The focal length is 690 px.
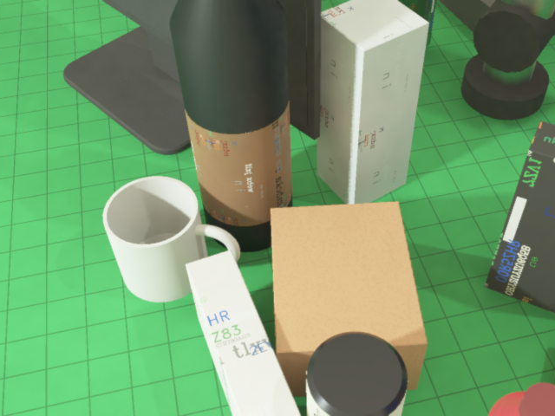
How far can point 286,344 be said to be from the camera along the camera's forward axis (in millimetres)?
513

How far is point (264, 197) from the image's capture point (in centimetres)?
61.3

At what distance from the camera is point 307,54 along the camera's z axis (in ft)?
1.944

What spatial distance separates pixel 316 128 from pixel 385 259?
15.8cm

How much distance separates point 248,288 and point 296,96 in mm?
184

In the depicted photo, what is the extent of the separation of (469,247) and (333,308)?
195 millimetres

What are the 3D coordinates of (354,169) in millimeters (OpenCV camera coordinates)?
(73, -37, 652)

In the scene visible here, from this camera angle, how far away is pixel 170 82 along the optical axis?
0.828 m

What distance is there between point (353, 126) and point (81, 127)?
344 mm

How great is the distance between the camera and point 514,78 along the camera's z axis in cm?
75.2

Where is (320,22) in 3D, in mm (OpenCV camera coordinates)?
(35, -154, 567)

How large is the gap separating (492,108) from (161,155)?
0.374m

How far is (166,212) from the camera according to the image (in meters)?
0.659

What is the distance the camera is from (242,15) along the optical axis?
1.591 ft

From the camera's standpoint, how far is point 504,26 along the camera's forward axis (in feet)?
2.296

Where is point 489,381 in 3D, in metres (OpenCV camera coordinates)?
(0.177, 0.145, 0.567)

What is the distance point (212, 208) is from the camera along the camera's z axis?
25.06 inches
